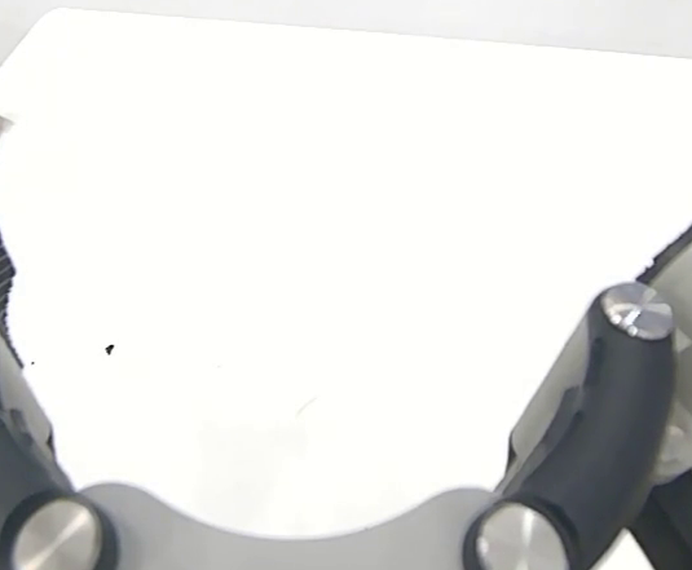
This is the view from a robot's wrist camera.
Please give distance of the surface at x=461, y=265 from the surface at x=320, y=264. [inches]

4.0

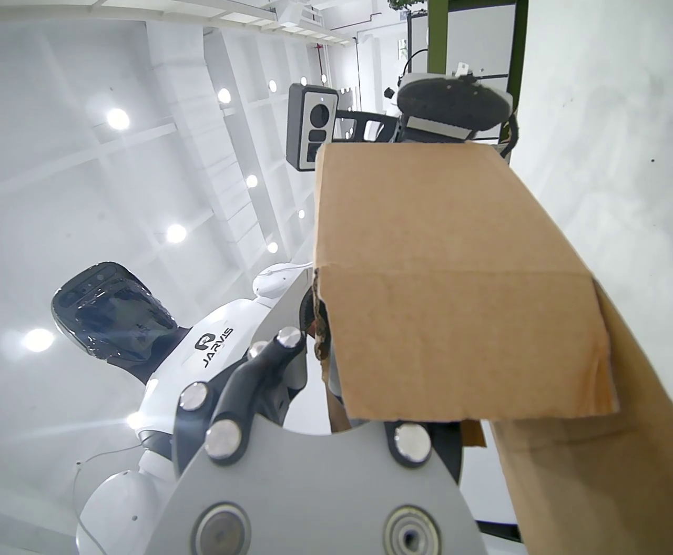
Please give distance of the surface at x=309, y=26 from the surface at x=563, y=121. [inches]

246.8

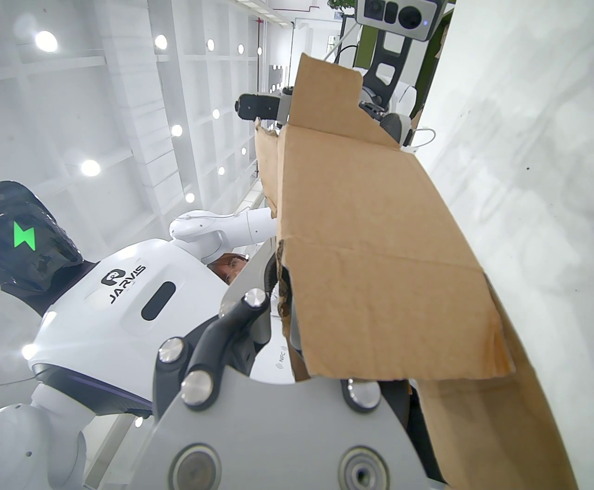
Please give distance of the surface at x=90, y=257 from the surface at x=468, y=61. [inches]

189.2

